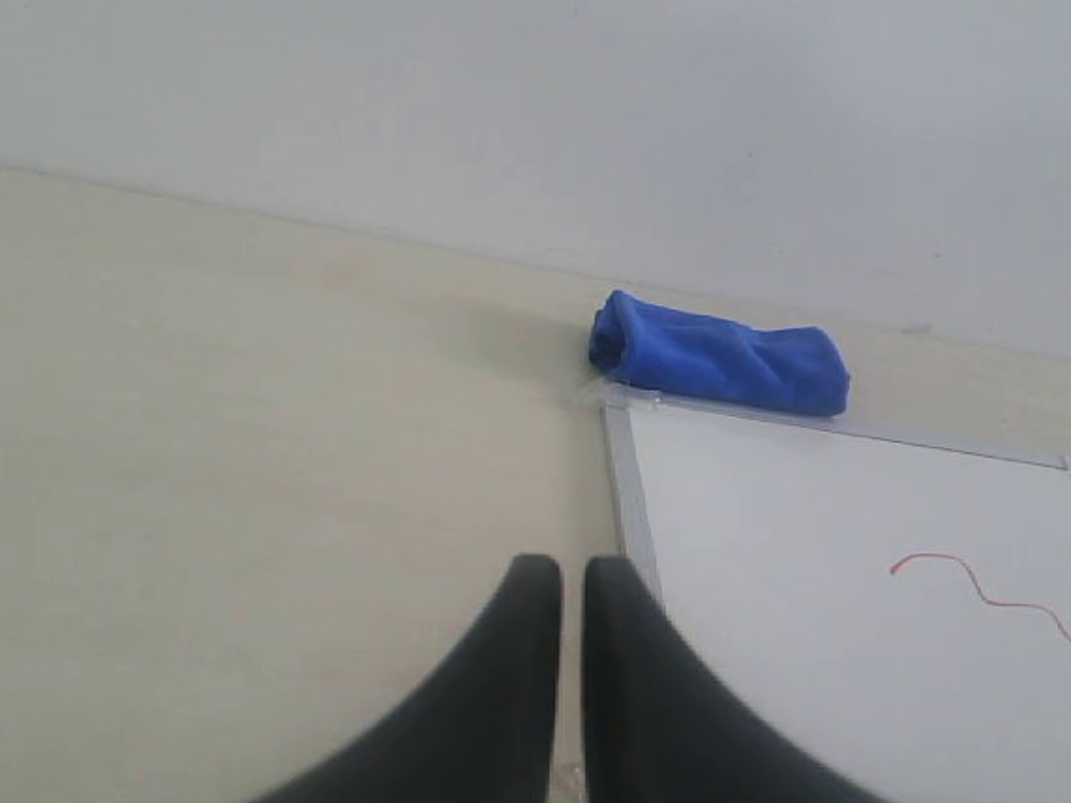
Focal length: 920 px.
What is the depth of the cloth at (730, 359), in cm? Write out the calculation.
True span ~ 15.7 cm
Edges: (592, 333), (848, 382)
Apparent span = sqrt((848 - 592)**2 + (382 - 333)**2) = 261 px
Depth = focal length * true span / apparent span = 920 * 15.7 / 261 = 55.3 cm
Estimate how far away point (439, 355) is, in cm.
53.2
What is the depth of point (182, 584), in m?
0.354
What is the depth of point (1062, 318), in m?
0.722
